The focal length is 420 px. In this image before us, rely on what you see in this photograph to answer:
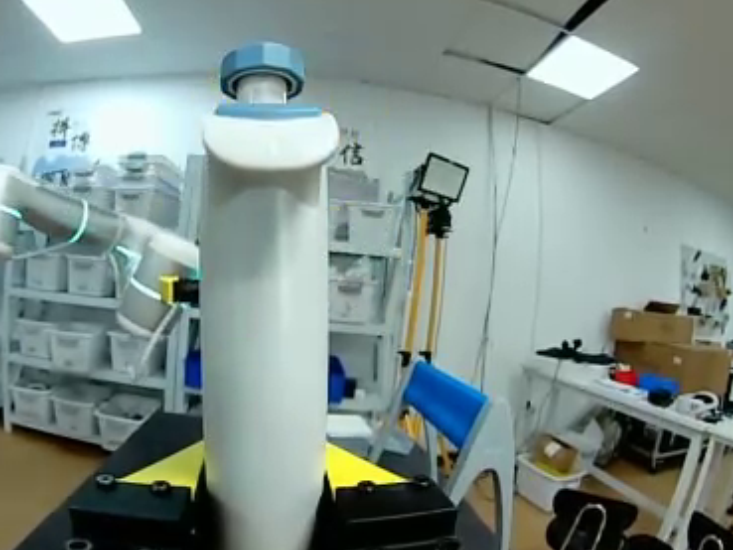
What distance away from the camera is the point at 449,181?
2.099m

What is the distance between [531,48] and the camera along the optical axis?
2.168m

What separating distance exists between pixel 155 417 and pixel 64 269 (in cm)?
170.8

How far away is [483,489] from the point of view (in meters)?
2.326

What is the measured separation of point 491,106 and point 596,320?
1.916m

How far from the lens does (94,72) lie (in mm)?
2392

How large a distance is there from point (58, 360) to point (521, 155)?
11.432 ft

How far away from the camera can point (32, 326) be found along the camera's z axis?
73.41 inches

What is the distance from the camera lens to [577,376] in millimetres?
2214

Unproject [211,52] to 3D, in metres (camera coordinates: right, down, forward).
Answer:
(-0.942, -1.500, 2.366)

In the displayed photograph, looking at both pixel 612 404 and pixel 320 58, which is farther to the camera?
pixel 320 58

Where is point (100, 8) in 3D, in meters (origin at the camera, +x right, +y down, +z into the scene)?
(-1.369, -1.551, 1.648)

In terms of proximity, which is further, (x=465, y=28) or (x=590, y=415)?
(x=590, y=415)

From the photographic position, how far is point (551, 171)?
3.135 metres

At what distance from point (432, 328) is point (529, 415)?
50.11 inches

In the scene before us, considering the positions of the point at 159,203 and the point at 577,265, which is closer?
the point at 159,203

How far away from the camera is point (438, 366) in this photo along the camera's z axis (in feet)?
9.427
